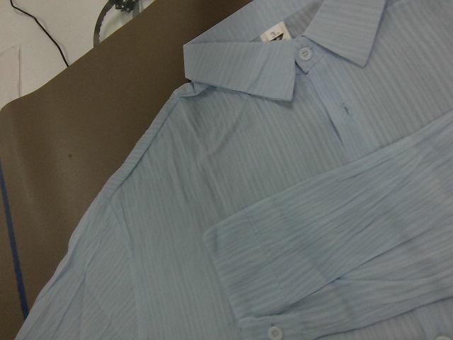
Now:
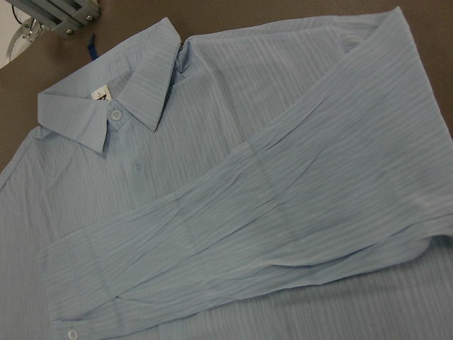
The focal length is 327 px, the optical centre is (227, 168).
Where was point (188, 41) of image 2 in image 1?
out of view
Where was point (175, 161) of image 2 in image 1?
[403, 98]
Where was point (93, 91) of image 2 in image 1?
[263, 32]
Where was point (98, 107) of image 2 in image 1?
[274, 49]
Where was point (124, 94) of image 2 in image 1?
[313, 28]
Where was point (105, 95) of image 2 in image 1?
[281, 35]
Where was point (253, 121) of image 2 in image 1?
out of view
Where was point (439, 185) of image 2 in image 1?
out of view
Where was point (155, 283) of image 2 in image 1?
[402, 255]
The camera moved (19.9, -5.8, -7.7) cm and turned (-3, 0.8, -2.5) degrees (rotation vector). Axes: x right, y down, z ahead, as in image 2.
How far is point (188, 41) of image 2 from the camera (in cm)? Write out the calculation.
In image 1: out of view, so can't triangulate
Depth ≈ 35.0 cm
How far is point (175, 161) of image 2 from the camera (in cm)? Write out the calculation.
In image 1: (403, 98)
Lens distortion: small
Without the rotation = (403, 98) rotated by (3, -0.8, 2.5) degrees = (402, 88)
Parallax in x = 402 − 175 = 227 px
Pixels from centre = 402 − 227 = 175 px
Depth = (focal length × move right − pixels from centre × move ahead) ÷ parallax = (327 × 19.9 − 175 × (-7.7)) ÷ 227 = (6507.3 − (-1347.5)) ÷ 227 = 7854.8 ÷ 227 = 34.6 cm
